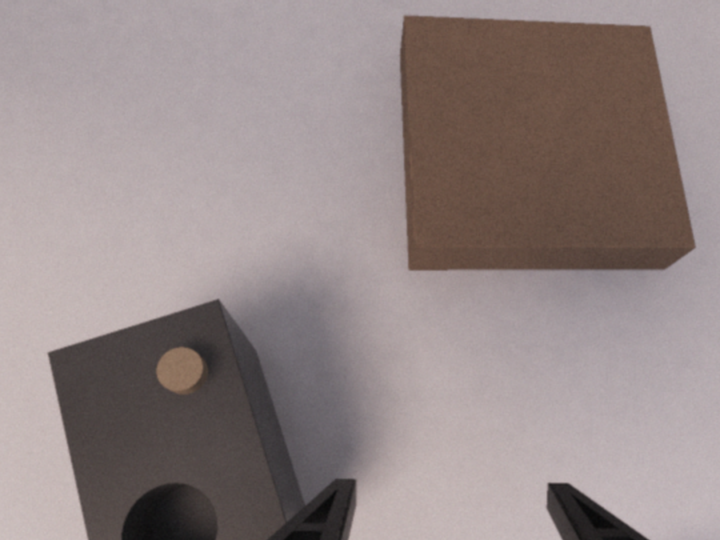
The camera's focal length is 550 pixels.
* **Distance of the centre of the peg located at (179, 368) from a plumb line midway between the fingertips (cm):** 8.7
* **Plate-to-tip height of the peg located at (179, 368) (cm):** 0.7
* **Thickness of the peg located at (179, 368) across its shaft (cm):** 1.4
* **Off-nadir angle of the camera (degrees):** 22
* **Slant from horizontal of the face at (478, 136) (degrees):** 0
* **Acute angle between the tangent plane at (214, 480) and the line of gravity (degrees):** 90
